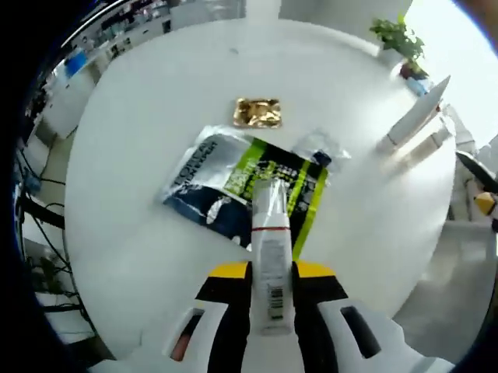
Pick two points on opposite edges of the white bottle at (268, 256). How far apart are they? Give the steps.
Physical size ≈ 2.7 cm
Edges: (252, 256), (292, 256)
Size in pixels = 292 - 252 = 40 px
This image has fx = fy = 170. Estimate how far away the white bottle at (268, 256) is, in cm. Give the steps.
Distance = focal length × physical size / size in pixels = 170 × 2.7 / 40 = 11.5 cm
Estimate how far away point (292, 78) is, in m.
0.26
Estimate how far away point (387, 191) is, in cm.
19.2
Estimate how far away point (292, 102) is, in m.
0.22
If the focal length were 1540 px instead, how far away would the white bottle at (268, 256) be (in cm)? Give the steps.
Distance = focal length × physical size / size in pixels = 1540 × 2.7 / 40 = 104.0 cm
